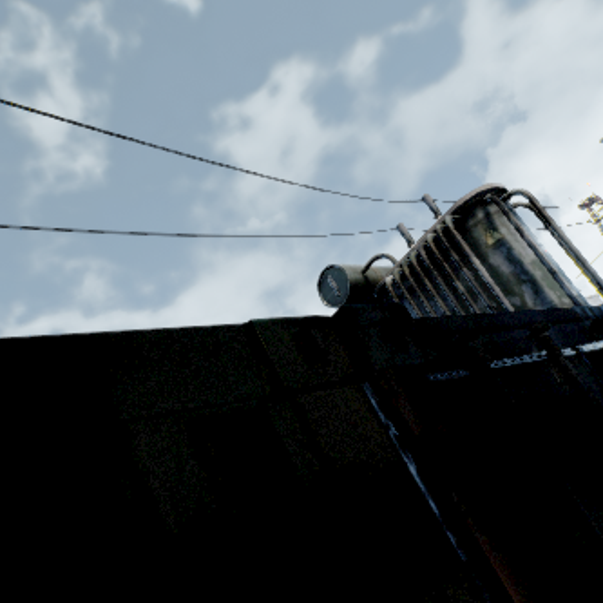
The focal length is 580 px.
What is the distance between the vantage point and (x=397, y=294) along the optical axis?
990 centimetres

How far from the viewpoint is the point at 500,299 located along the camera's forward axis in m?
7.91

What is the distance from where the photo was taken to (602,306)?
280cm

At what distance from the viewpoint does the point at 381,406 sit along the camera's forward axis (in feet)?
4.29

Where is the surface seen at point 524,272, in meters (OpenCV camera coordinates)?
(3.35, -0.41, 8.31)

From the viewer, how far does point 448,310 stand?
28.1ft

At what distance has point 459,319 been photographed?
74.5 inches

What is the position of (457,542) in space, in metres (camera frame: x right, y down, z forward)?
(0.34, 0.50, 1.15)

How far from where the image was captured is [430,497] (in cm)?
120

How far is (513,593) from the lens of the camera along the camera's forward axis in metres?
1.11

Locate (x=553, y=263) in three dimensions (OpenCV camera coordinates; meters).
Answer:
(3.86, -0.56, 8.51)

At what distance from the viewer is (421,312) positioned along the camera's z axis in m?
8.93
